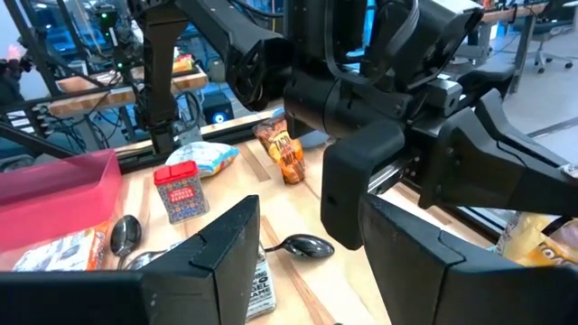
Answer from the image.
What's the depth of the bag @ column 533, row 239 in this frame?
Answer:
16.3 cm
Which is at less depth: point column 522, row 276 or point column 557, row 251?
Answer:
Point column 522, row 276
What's the range from the camera to point column 501, row 122?
Answer:
17.3 cm
Please tell me whether point column 508, row 243 or point column 424, row 214 is farther from the camera.
Answer:
Point column 424, row 214
